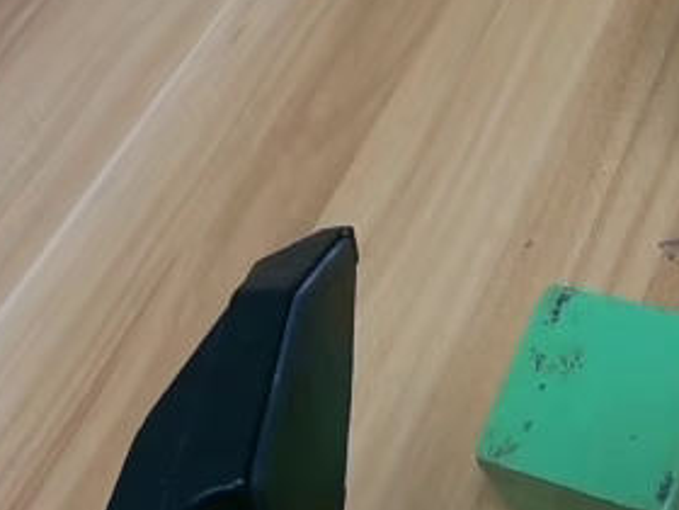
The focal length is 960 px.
the green block vs pixel (173, 180) nearer = green block
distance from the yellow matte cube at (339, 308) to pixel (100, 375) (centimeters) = Not in the image.
distance pixel (631, 460) to pixel (561, 183) (centimeters) = 10.9
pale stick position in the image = Not in frame.
